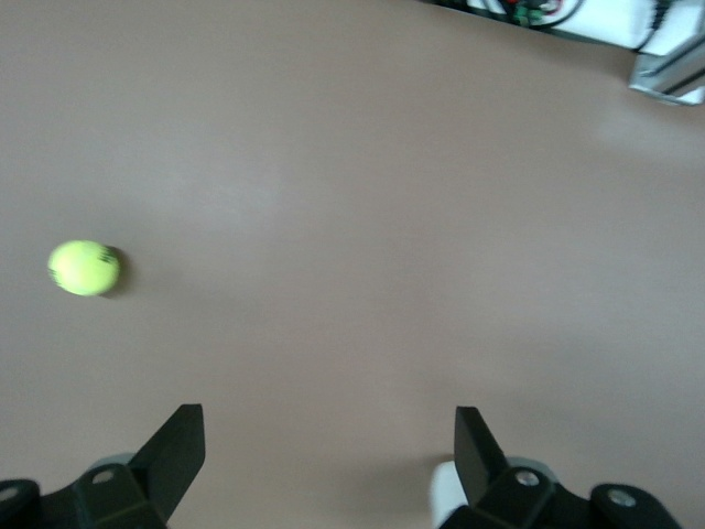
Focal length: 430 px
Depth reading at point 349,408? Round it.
54 cm
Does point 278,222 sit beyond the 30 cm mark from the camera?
yes
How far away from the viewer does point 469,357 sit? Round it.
53 cm
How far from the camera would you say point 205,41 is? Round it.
54 cm
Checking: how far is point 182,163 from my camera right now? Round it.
54 cm
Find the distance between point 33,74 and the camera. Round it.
55 cm
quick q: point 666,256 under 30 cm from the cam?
no
